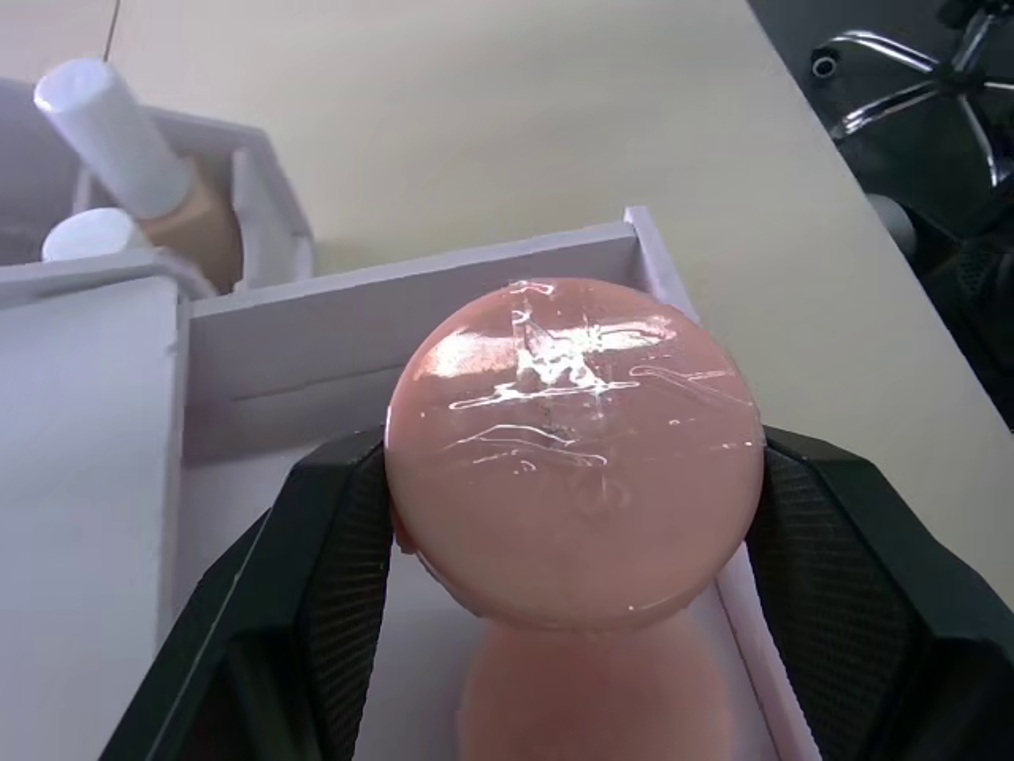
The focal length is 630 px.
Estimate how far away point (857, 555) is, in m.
0.066
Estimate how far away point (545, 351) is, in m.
0.097
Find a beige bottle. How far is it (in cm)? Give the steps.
Position in the image: (163, 189)
Opposite edges: (117, 200), (171, 154)
Size in the image = sqrt((171 - 117)^2 + (200 - 154)^2) = 71 px
Real size: about 2.3 cm
Depth = focal length * real size / size in the image = 630 * 2.3 / 71 = 20.4 cm
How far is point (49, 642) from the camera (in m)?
0.102
